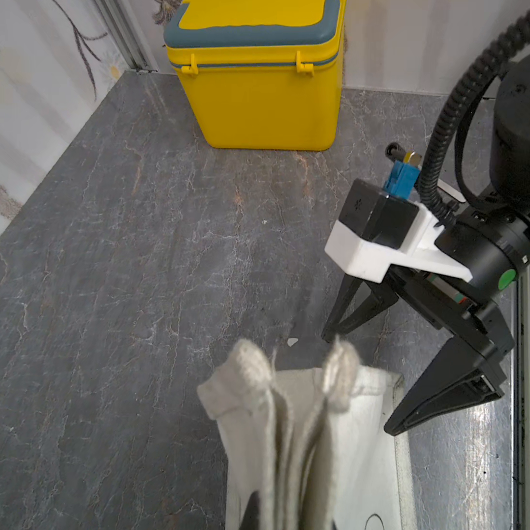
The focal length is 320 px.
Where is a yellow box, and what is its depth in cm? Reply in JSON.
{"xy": [255, 53], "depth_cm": 35.2}
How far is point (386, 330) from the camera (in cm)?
34.9
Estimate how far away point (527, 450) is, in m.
0.294
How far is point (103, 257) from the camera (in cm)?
42.9
